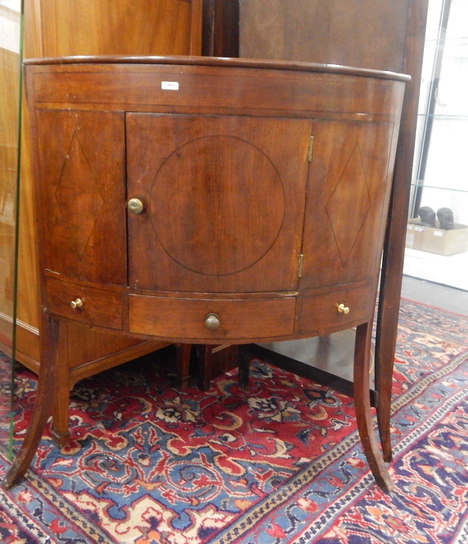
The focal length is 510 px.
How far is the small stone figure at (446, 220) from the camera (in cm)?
315.0
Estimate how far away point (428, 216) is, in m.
3.23
